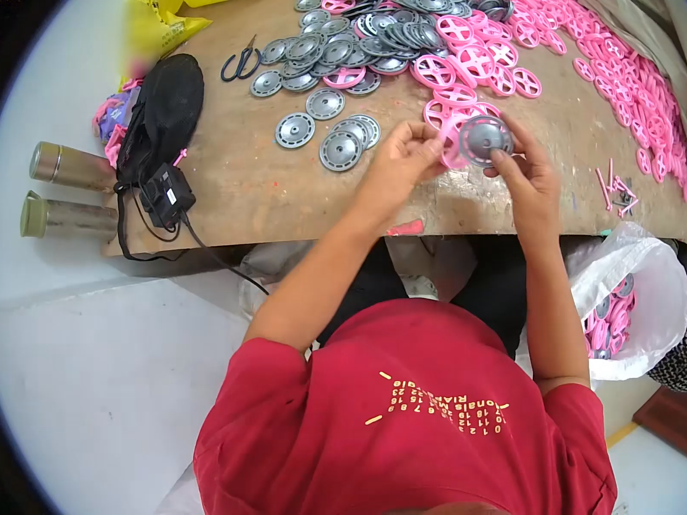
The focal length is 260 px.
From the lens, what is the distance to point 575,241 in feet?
1.323

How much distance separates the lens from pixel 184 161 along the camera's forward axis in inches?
14.54

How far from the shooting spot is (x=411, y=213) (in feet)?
1.104

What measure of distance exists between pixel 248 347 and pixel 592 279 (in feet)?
1.559

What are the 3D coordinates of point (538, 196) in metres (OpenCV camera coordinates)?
(0.180, -0.059, 0.193)

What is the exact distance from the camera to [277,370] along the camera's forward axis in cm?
24.0

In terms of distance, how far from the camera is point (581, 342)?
203mm

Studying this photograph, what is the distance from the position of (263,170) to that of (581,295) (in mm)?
502

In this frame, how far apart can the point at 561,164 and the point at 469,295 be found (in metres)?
0.386

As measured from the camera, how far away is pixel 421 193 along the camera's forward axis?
0.336 m

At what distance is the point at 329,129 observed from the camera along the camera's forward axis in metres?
0.344

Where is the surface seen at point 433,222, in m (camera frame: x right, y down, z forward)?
(0.119, -0.046, 0.335)

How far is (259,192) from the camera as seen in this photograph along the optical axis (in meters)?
0.353

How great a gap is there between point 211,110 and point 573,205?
0.639 metres

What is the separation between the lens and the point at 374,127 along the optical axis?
13.33 inches

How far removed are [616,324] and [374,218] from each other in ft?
2.072

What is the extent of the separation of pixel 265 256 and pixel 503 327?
787mm

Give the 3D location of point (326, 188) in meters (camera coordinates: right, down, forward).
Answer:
(-0.024, -0.092, 0.346)
